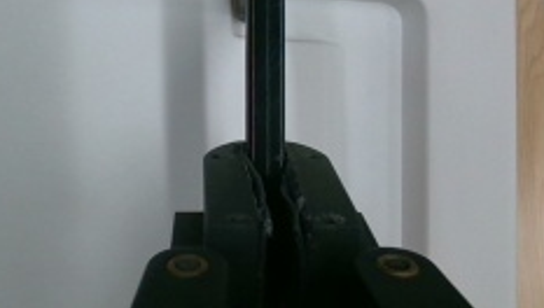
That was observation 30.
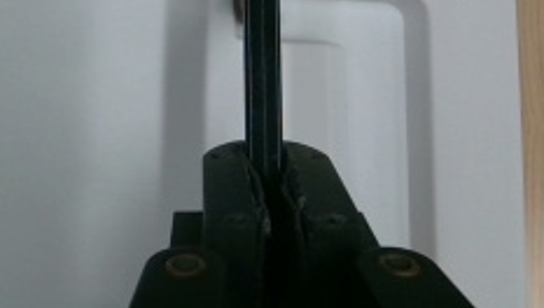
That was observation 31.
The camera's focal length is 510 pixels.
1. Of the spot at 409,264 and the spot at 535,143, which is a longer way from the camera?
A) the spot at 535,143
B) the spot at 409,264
A
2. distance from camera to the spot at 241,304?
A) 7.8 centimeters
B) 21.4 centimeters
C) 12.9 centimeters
A
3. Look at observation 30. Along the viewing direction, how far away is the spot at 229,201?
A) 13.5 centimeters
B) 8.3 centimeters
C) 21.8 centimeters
B
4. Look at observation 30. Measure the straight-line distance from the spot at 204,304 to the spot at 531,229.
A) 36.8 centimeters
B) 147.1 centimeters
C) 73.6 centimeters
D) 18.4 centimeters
A
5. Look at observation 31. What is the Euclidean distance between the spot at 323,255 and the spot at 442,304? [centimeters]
1.8 centimeters
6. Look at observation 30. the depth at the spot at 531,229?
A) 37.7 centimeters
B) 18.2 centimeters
A
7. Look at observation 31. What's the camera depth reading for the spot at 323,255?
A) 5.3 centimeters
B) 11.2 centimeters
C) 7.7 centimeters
C
